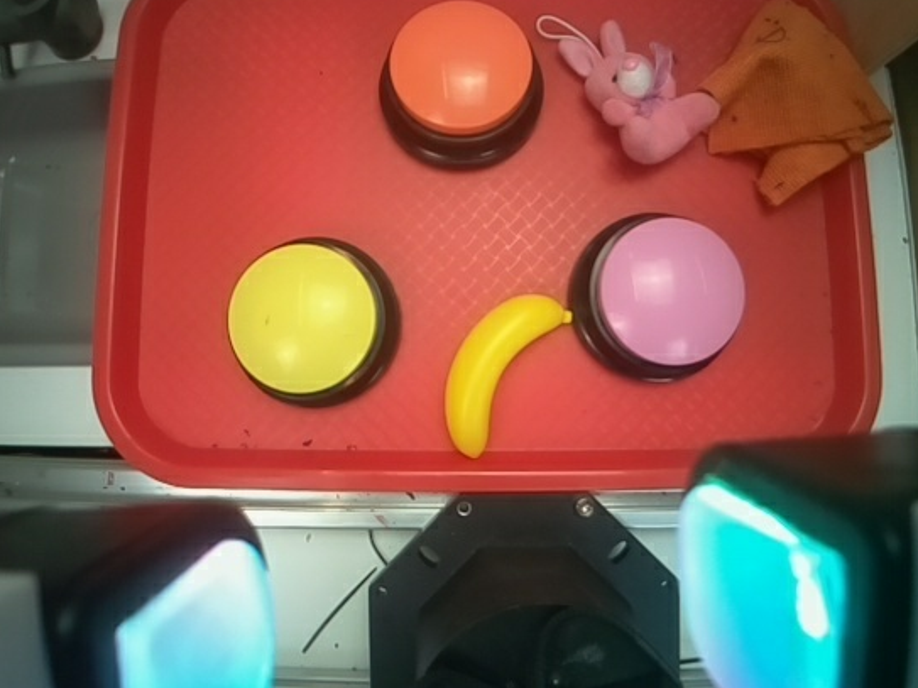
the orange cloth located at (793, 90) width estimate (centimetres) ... 7.9
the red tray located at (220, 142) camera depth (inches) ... 11.8
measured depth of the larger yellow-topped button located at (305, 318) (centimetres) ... 25.9
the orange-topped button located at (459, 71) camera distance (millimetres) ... 271
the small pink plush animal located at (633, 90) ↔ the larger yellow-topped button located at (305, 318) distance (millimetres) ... 194
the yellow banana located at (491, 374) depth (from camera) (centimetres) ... 27.8
